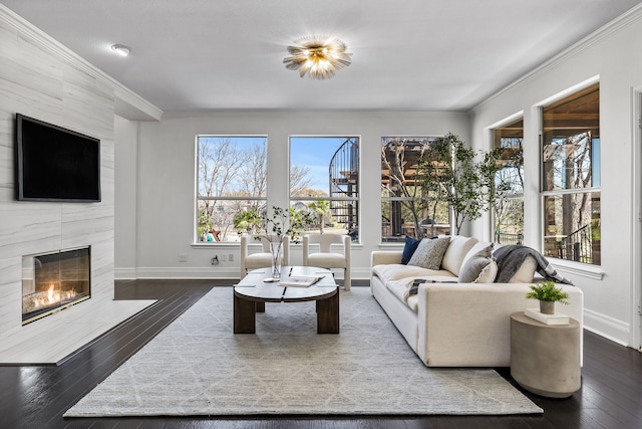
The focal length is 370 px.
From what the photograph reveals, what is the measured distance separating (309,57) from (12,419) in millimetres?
3450

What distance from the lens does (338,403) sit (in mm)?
2045

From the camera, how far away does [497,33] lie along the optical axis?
10.8ft

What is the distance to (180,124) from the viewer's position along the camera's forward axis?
593 centimetres

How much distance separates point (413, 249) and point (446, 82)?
2.12 m

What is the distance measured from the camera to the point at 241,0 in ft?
9.04

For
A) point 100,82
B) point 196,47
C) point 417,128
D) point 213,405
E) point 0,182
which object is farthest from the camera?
point 417,128

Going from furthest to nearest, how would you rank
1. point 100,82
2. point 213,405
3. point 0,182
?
point 100,82 → point 0,182 → point 213,405

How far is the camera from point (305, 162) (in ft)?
19.8

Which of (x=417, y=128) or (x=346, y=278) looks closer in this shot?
(x=346, y=278)

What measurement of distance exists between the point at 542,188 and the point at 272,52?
3392mm

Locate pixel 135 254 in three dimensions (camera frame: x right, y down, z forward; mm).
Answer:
(-2984, 647, 5914)

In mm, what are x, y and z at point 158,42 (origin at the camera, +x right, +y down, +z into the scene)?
(-1528, -1618, 3459)

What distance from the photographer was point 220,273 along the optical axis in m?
5.93

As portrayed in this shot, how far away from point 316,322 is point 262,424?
66.1 inches

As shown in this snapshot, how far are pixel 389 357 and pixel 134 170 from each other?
506cm

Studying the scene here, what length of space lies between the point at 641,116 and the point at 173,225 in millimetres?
5859

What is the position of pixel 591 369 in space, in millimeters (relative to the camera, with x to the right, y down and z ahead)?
(1874, 1071, 2543)

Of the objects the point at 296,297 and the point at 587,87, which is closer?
the point at 296,297

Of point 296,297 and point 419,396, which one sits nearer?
point 419,396

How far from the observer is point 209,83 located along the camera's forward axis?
4.58 meters

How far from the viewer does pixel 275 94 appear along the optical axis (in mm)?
5020

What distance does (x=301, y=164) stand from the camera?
6.04 metres
